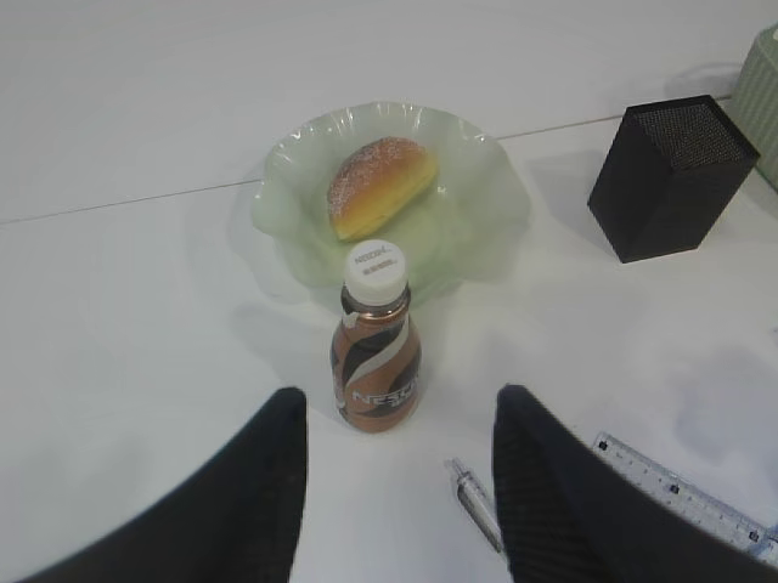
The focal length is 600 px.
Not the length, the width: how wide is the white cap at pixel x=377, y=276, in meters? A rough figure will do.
0.03 meters.

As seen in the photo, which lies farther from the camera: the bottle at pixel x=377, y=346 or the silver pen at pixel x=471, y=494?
The silver pen.

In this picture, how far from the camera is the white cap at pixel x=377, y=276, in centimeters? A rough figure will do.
29 centimeters.

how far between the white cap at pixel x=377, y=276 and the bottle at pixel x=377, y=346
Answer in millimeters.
53 millimeters.

